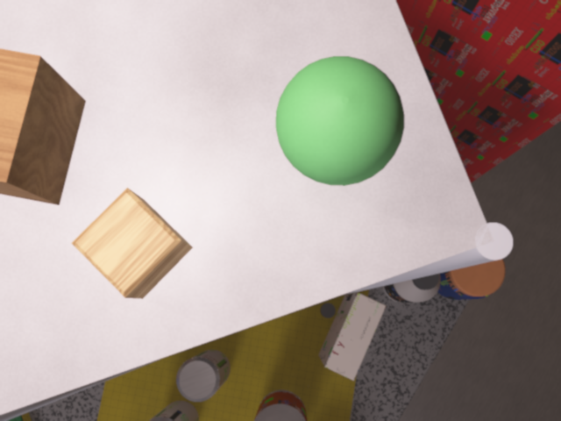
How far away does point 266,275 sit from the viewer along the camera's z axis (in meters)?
0.212

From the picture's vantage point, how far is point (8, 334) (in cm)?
21.0

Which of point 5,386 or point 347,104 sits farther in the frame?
point 5,386

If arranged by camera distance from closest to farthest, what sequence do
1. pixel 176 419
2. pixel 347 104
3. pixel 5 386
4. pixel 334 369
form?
pixel 347 104 → pixel 5 386 → pixel 334 369 → pixel 176 419

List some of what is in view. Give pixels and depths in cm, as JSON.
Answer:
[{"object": "cube", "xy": [131, 245], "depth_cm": 18.9}, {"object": "can", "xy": [202, 375], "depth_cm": 71.8}]

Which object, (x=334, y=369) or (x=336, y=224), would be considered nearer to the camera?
(x=336, y=224)

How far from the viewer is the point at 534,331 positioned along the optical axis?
176.5 centimetres

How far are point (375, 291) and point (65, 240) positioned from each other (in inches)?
27.25

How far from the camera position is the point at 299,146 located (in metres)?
0.185

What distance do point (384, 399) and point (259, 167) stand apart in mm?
700

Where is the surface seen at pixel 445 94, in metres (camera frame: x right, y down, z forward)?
(0.332, -0.233, 1.187)

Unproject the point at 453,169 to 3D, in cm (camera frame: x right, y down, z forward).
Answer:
(6.3, -1.5, 21.6)

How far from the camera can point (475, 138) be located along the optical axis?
4.227 feet

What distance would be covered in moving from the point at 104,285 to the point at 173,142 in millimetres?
58

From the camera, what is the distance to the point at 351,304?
0.696 metres

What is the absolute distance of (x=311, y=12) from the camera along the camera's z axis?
0.746 ft

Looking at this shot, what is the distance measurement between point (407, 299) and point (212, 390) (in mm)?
269

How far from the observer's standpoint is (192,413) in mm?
806
